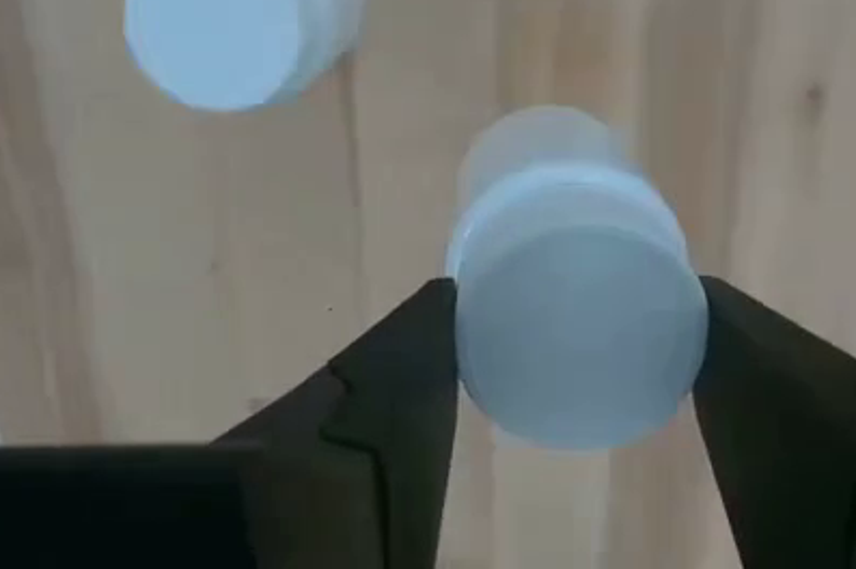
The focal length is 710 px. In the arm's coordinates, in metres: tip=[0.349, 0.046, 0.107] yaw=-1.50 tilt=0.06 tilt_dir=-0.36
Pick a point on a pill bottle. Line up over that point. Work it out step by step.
Pill bottle: at (574, 322)
Where the gripper would land: (572, 307)
Offset right in the image ≈ -0.001 m
Offset up in the image ≈ 0.005 m (as if seen from straight overhead; perspective puts the point's pixel below the landing spot)
Image right, in the arm's axes = (cos(yaw), sin(yaw)) = (cos(-1.50), sin(-1.50)) = (0.071, -0.997)
Image up, in the arm's axes = (-sin(yaw), cos(yaw)) = (0.997, 0.071)
Move = offset right × image right + offset up × image up = -0.001 × (0.071, -0.997) + 0.005 × (0.997, 0.071) = (0.005, 0.001) m
Goal = tip + move = (0.349, 0.046) + (0.005, 0.001) = (0.354, 0.047) m
Distance to move = √(0.005² + 0.001²) = 0.005 m
Already lined up (within 0.02 m)? 0.005 < 0.02, so yes
